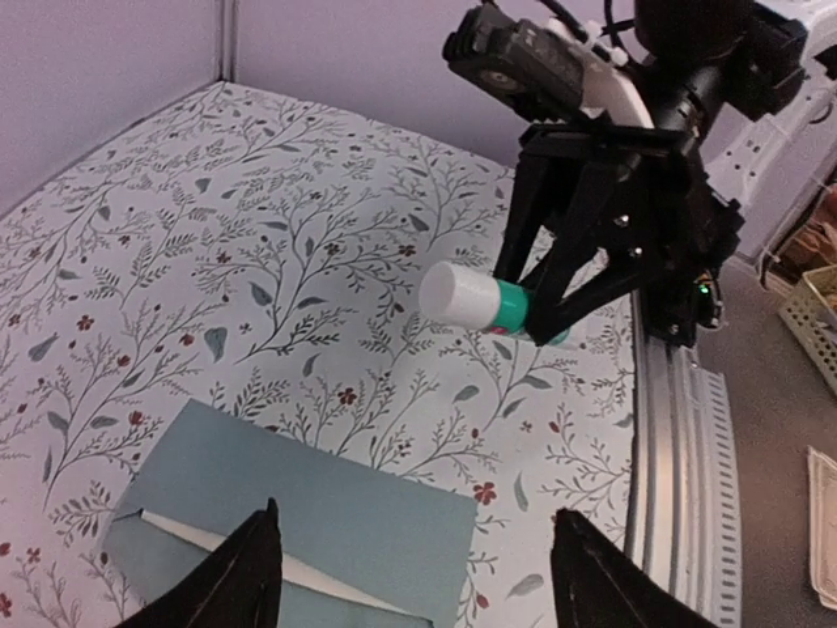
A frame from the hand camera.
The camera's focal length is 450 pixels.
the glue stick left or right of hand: right
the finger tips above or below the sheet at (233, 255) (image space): below
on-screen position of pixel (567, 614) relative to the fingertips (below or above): below
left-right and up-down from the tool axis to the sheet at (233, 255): left by 0.172 m and down by 0.038 m
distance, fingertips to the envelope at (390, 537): 0.195 m
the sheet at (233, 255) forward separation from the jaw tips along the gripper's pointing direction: 0.315 m
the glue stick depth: 0.163 m
